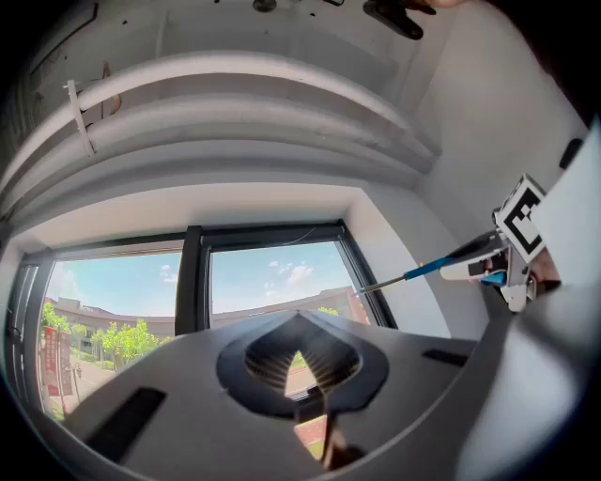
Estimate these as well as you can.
- pixel x=410, y=174 z distance from camera: 1063 mm
- pixel x=179, y=275 camera distance: 496 mm
- depth at pixel x=319, y=182: 679 mm
- d(pixel x=410, y=174, pixel x=319, y=182): 1102 mm
- measured distance pixel x=351, y=173 to pixel x=201, y=319: 1132 mm
- distance from camera to pixel x=331, y=258: 878 mm
- pixel x=351, y=173 depth value: 853 mm
